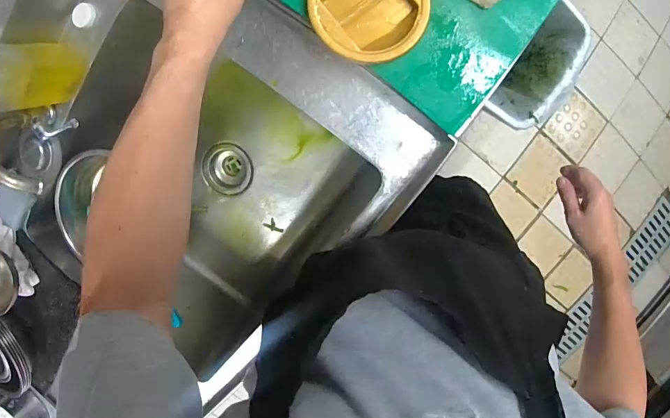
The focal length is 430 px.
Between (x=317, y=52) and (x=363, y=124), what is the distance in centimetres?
11.0

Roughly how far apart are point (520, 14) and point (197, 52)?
1.250 feet

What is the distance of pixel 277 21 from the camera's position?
0.517 meters

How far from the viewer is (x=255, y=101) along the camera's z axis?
91.4cm

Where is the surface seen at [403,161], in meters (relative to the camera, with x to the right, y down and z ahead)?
(0.090, -0.061, 0.550)

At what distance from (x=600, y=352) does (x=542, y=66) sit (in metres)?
0.651

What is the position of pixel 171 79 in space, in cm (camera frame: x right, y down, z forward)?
(-12.6, -9.9, 30.2)

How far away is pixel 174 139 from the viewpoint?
12.30 inches

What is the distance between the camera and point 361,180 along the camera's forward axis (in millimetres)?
892

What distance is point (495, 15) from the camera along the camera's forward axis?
45.0 cm

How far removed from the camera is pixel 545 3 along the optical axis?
1.441ft

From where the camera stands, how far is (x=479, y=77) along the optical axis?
47.7 centimetres

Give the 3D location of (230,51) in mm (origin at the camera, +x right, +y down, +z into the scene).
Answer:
(-141, -213, 539)

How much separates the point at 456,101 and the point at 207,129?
25.08 inches

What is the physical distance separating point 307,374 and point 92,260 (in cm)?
18.1

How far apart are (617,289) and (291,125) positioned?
701 millimetres

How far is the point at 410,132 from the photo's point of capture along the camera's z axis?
540 millimetres

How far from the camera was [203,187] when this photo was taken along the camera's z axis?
0.966 m
